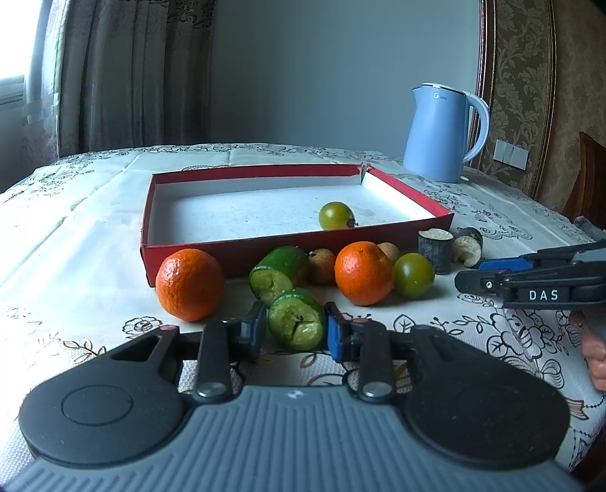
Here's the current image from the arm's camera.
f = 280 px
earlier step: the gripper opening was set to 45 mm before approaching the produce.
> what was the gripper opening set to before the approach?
45 mm
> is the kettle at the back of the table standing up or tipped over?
standing upright
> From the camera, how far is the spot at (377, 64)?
That's 1009 millimetres.
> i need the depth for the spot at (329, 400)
Roughly 57 millimetres.
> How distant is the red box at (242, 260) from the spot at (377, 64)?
Roughly 1186 millimetres.
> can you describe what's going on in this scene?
a gripper is reaching over a table with a floral tablecloth, with a piece of green produce between its fingers. a shallow red-edged box sits behind it with a round green fruit inside, and more fruit and produce are lined up in front of the box. there's a kettle further back and another gripper coming in from the right.
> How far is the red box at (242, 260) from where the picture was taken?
It's 195 millimetres away.
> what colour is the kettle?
the kettle is light blue.
